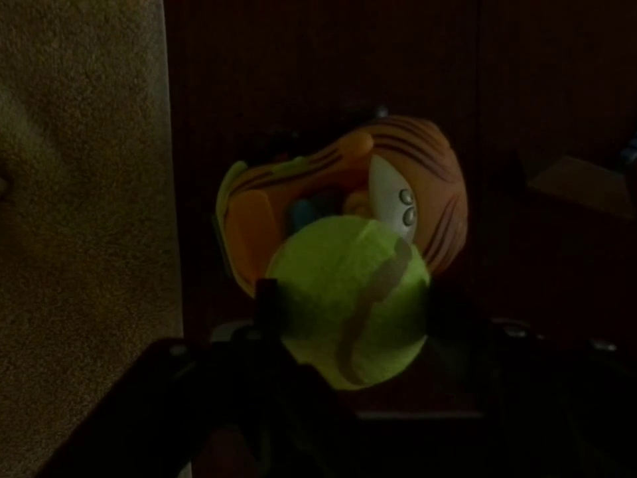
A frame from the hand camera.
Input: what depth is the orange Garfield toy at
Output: 207 millimeters
